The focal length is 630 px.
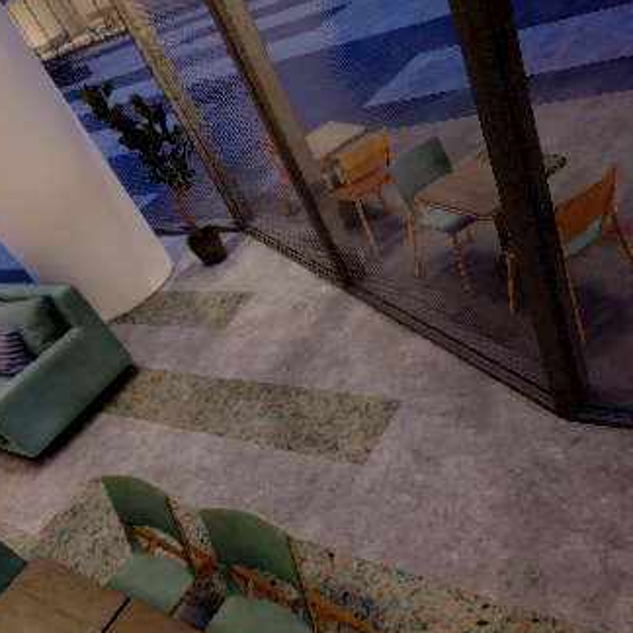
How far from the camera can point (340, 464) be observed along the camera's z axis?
135 inches

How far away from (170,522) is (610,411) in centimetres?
206

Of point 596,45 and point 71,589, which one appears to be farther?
point 596,45

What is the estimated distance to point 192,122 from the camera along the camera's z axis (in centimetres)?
617

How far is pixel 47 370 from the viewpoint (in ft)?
15.4

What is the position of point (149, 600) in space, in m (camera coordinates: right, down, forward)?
(-0.69, 1.20, 2.62)

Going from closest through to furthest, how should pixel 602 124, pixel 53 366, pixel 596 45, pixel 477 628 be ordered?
pixel 477 628 < pixel 53 366 < pixel 602 124 < pixel 596 45

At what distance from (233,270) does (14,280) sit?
5423 millimetres

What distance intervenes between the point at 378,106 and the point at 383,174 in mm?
4839

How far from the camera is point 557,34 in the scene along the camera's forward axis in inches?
351

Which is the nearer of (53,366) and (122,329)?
(53,366)

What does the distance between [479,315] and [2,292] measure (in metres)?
3.82

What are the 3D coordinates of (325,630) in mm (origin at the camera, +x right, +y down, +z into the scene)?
(46, 1391, 2657)

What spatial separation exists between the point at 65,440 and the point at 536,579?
3.71 meters

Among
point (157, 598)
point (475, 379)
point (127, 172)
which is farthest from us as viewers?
point (127, 172)

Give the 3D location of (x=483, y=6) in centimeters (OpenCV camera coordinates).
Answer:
(53, -95, 199)

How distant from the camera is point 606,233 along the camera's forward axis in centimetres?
337

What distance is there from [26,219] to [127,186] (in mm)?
6181

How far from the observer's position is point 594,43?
8038mm

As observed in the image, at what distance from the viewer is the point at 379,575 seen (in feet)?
9.04

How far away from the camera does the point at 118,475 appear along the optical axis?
2731 millimetres

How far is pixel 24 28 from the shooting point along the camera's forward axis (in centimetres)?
4850

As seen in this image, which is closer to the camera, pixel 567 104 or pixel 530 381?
pixel 530 381
